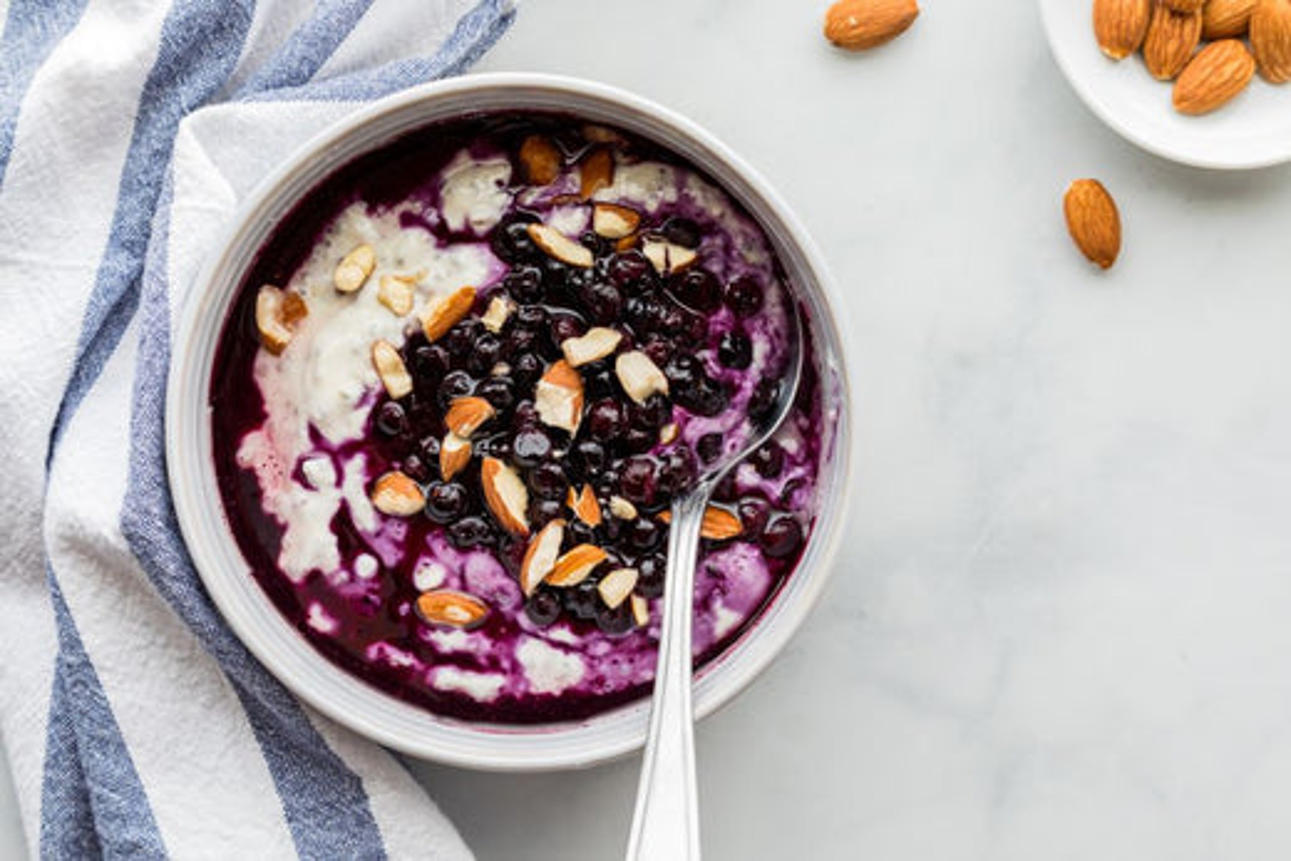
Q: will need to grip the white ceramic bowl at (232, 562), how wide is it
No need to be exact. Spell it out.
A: sixteen centimetres
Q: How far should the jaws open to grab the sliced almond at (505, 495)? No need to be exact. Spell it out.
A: one centimetre
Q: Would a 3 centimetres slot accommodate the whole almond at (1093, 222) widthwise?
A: yes
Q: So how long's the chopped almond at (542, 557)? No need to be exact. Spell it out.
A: two centimetres
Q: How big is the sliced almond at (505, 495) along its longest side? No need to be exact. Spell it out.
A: two centimetres
